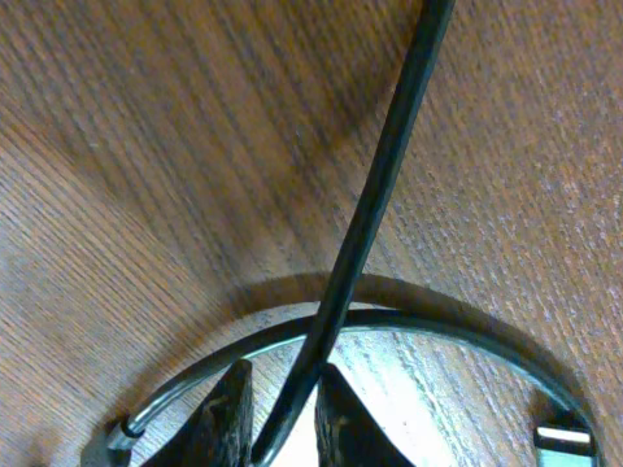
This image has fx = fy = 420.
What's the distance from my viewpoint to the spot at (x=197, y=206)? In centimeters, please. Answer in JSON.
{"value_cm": 10.0}
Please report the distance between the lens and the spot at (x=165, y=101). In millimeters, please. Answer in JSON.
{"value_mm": 91}
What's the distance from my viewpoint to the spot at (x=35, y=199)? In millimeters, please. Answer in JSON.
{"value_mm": 99}
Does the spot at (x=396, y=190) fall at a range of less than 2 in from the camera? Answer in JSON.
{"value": false}
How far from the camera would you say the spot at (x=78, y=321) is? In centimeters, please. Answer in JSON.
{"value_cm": 11.4}
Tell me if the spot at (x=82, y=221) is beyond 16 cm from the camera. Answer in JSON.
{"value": false}
